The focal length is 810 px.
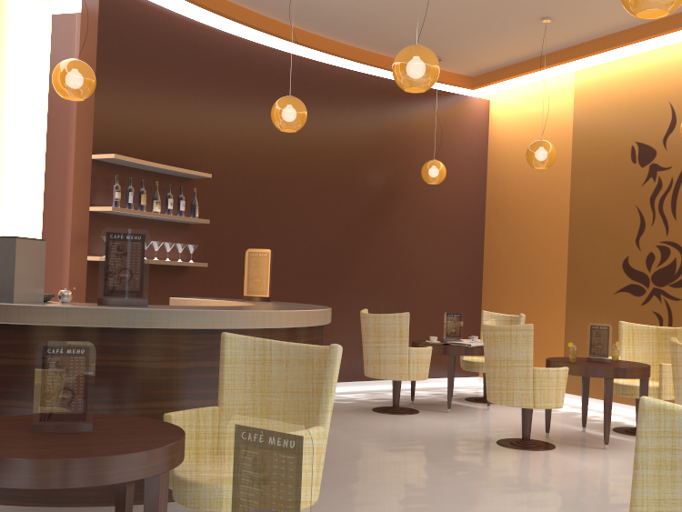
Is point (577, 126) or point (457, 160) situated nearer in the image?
point (577, 126)

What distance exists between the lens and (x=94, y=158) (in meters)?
6.93

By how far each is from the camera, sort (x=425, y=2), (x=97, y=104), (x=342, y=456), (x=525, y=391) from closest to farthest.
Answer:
(x=342, y=456), (x=525, y=391), (x=97, y=104), (x=425, y=2)

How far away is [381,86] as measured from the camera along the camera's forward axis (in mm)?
9862

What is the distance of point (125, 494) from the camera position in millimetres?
3298

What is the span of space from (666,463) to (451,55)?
8130 mm

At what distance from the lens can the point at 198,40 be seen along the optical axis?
8074 mm

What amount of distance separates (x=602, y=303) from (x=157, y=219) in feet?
16.0

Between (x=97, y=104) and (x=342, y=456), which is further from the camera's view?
(x=97, y=104)

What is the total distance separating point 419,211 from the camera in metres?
10.2

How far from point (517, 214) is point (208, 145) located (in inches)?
163

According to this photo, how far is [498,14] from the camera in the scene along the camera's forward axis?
26.3 ft

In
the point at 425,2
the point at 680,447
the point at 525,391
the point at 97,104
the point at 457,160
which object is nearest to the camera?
the point at 680,447

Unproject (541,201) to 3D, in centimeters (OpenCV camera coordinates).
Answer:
(245, -67, 984)

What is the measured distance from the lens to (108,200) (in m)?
7.13

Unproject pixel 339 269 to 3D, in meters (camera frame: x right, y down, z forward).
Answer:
(-0.02, 0.16, 9.48)

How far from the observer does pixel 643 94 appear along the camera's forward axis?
8597 mm

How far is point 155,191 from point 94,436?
4784 mm

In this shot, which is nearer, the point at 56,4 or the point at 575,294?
the point at 56,4

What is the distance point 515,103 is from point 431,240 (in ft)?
6.78

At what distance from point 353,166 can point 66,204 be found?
3.33 meters

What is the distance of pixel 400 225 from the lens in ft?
32.9

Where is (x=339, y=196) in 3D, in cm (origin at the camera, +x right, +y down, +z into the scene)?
(-1, -69, 948)
